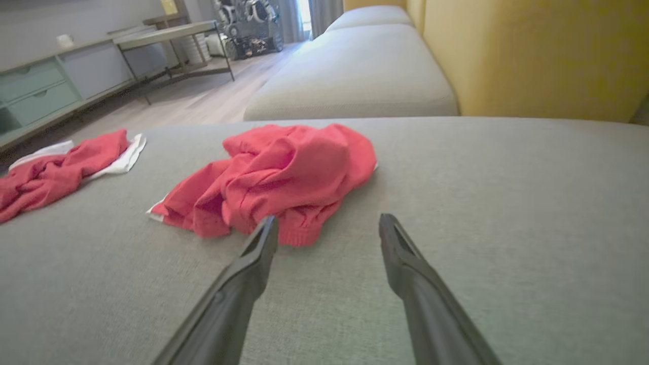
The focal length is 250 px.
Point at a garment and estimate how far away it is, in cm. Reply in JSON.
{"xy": [296, 166], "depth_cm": 18.9}
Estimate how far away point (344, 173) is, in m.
0.226
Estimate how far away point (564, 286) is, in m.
0.174
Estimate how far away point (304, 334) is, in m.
0.178
